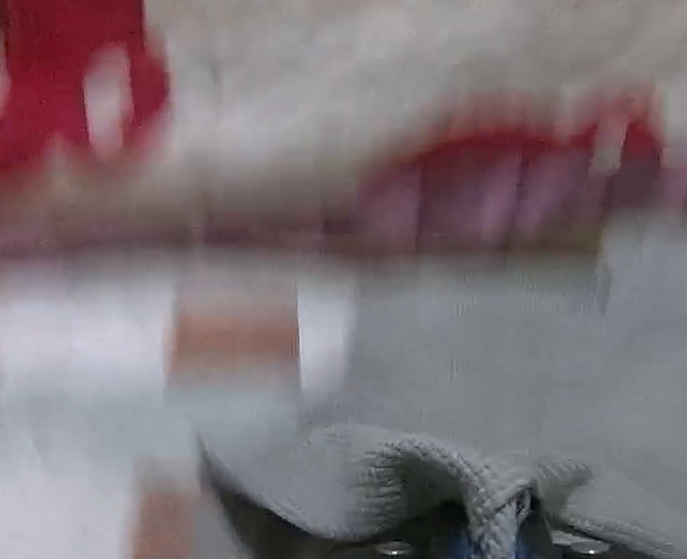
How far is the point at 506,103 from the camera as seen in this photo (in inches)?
15.62

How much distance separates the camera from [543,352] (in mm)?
351

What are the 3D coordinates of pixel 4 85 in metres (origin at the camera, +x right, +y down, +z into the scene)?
(-0.215, -0.122, 0.390)

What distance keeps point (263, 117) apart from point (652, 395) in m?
0.26

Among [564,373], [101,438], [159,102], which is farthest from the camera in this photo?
[159,102]

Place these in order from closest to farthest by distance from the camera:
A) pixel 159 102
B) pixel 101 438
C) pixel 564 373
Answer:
pixel 101 438 → pixel 564 373 → pixel 159 102

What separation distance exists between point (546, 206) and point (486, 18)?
0.417 ft

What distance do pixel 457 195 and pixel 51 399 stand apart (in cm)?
26.2

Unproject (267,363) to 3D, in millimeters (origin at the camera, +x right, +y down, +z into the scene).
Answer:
(-38, 40, 342)

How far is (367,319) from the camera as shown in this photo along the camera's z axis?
38.1 centimetres

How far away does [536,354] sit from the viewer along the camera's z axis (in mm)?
351

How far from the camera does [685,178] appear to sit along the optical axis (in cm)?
41.6

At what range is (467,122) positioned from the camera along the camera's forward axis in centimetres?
40.3

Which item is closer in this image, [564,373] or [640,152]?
[564,373]

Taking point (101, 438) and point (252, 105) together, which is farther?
point (252, 105)

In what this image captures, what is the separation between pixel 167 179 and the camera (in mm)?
419

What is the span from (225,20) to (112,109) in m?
0.09

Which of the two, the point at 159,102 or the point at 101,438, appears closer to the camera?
the point at 101,438

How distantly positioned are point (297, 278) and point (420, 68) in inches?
5.50

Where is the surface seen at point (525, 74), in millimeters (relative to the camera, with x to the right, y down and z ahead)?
(101, -121, 388)

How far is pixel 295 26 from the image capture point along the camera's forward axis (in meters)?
0.38

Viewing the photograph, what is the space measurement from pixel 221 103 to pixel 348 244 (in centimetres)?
11.9

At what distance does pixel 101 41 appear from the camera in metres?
0.39
